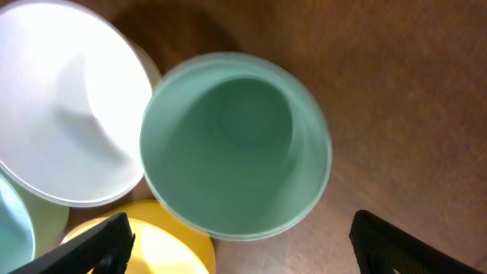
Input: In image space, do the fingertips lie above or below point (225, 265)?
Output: above
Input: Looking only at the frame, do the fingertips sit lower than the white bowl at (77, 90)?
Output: yes
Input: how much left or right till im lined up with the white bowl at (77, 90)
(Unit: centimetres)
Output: left: 12.9
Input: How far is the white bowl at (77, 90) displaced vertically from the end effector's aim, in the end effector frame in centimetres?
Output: up: 2.1
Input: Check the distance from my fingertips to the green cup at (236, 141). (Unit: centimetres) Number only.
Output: 9.1
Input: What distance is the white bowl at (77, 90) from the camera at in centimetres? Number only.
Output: 19.0
